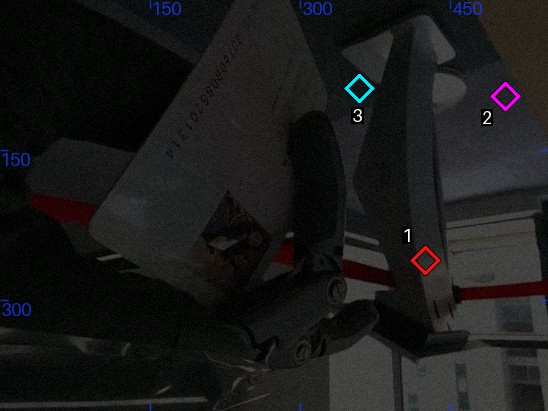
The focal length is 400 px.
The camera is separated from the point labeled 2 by 1.74 m.
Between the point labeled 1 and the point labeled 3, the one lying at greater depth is the point labeled 3.
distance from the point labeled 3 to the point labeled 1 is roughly 0.84 m
